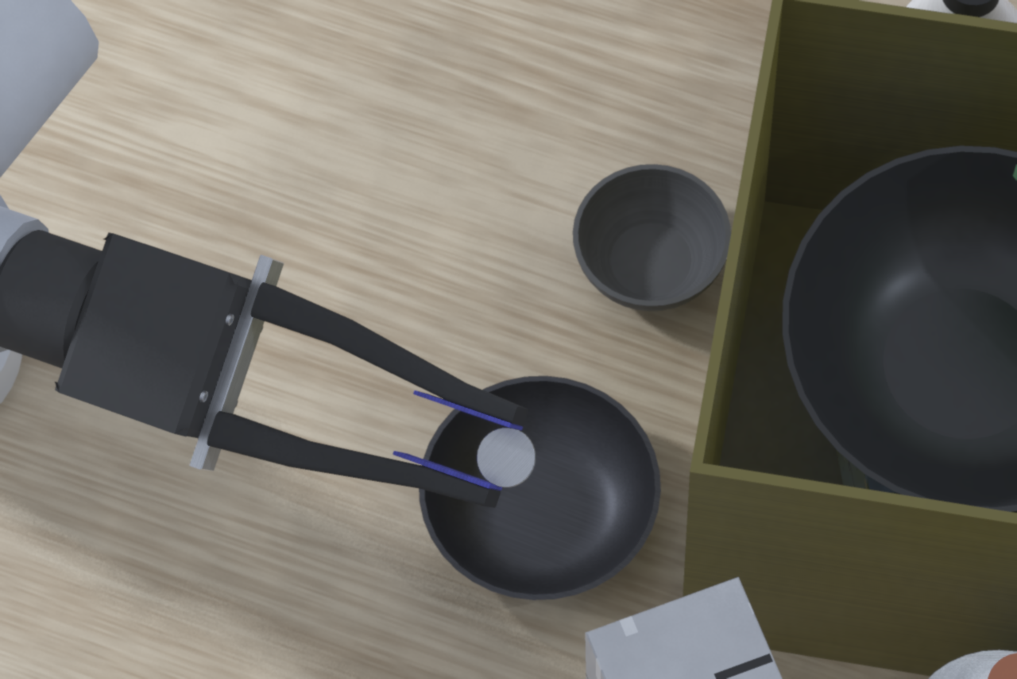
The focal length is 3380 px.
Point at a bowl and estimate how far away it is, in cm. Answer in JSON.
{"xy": [651, 237], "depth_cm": 184.2}
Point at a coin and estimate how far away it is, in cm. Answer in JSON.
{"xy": [506, 457], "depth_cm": 140.1}
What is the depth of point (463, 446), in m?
1.78
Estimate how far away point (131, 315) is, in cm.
142.3
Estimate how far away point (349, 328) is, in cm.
141.3
